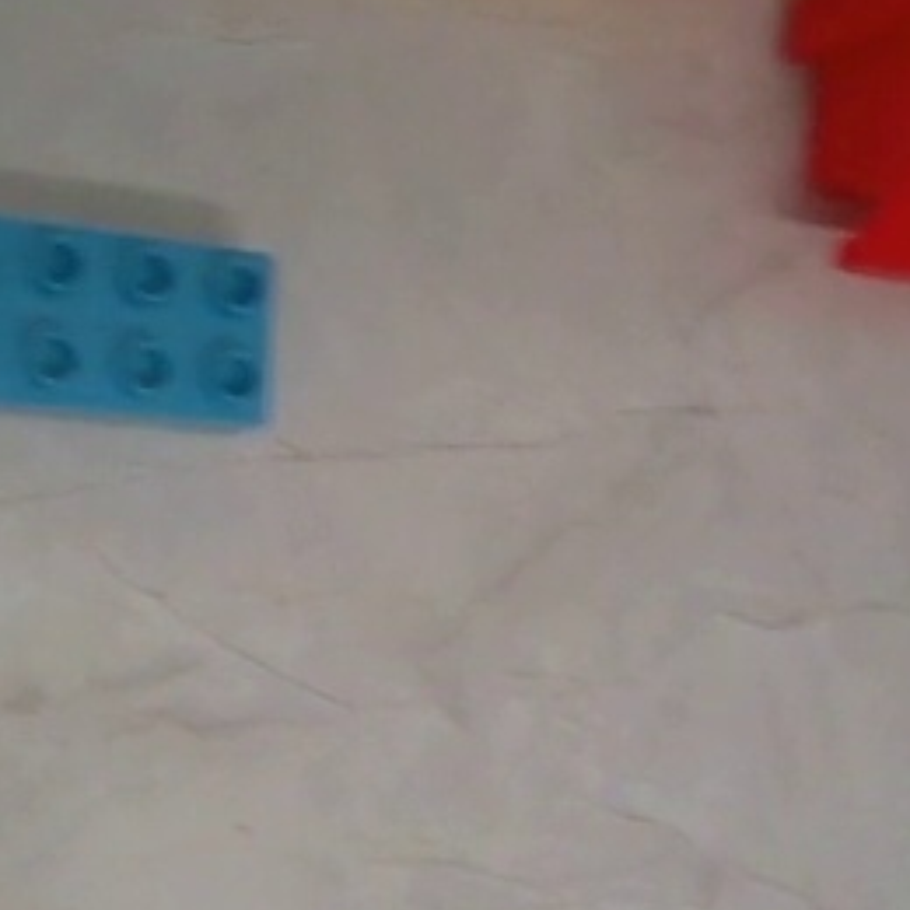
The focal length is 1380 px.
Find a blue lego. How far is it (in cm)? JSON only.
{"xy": [57, 316], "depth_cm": 23.4}
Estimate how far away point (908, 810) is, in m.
0.333
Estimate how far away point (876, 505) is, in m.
0.325
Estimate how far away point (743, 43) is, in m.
0.305
